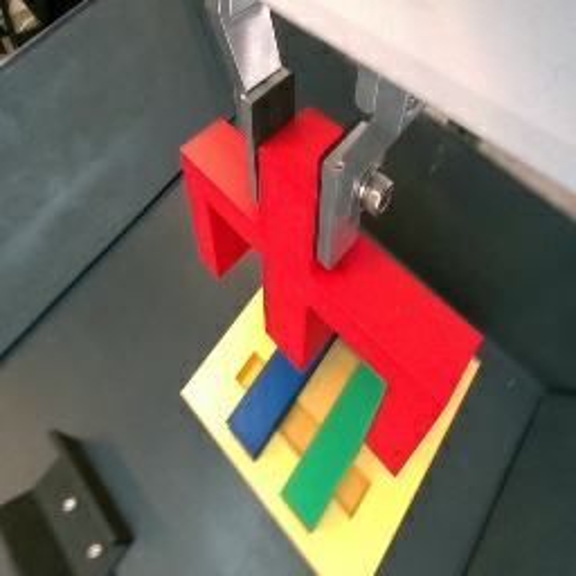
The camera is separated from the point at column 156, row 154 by 53.5 cm.
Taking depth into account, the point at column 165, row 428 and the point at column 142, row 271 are 17.5 cm apart.
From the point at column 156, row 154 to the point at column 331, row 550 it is 46.3 cm.
